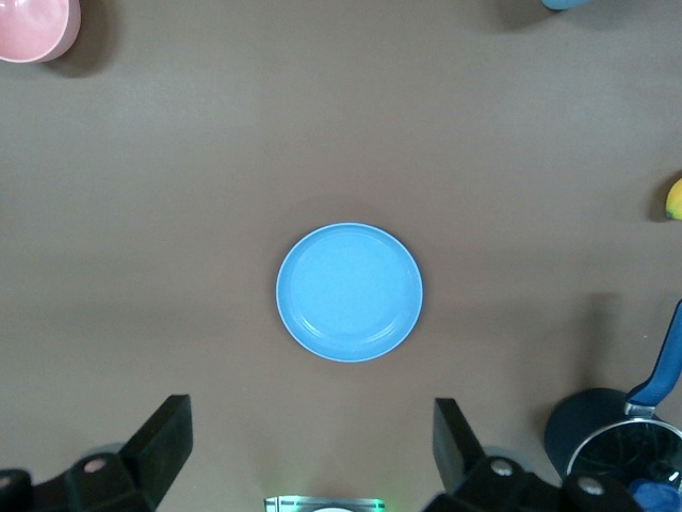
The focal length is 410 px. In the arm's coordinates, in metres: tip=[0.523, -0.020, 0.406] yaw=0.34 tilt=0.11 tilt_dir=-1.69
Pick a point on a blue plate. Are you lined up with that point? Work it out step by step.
Blue plate: pixel (348, 280)
Spot straight below the gripper: (347, 237)
Gap right in the picture ≈ 0.002 m
Gap up in the picture ≈ -0.061 m
Picture right, in the arm's axes = (cos(yaw), sin(yaw)) = (cos(0.34), sin(0.34)) = (0.943, 0.333)
Picture up, in the arm's axes = (-sin(yaw), cos(yaw)) = (-0.333, 0.943)
Move = gap right * picture right + gap up * picture up = 0.002 * (0.943, 0.333) + (-0.061) * (-0.333, 0.943) = (0.022, -0.057) m
New position = tip + move = (0.523, -0.020) + (0.022, -0.057) = (0.545, -0.077) m
Length of the move = sqrt(0.022^2 + (-0.057)^2) = 0.061 m
Lined up (within 0.02 m)? 0.061 >= 0.02, so no
